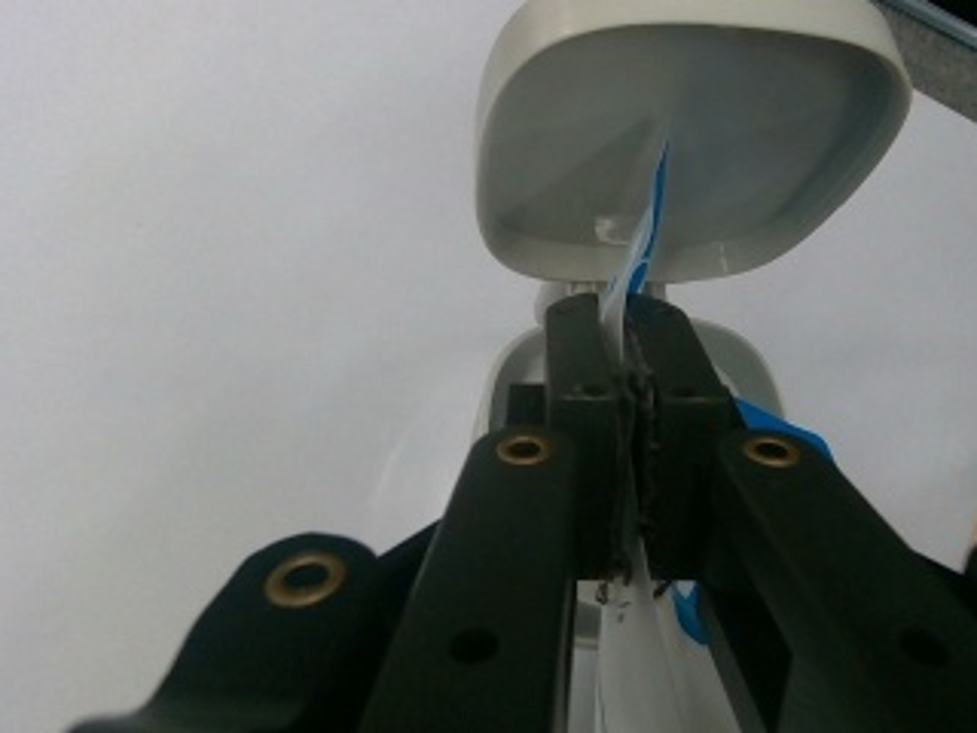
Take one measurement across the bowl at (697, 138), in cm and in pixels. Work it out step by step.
Real size ≈ 7.4 cm
Edges: (477, 142), (893, 142)
Apparent size = 893 − 477 = 416 px
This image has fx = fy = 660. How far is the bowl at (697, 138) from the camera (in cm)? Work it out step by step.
Distance from the camera = focal length × real size ÷ apparent size = 660 × 7.4 ÷ 416 = 11.7 cm
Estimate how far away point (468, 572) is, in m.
0.06
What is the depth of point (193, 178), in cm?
26.2
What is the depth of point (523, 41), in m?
0.10
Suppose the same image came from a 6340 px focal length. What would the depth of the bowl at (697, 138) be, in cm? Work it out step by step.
Distance from the camera = focal length × real size ÷ apparent size = 6340 × 7.4 ÷ 416 = 112.8 cm
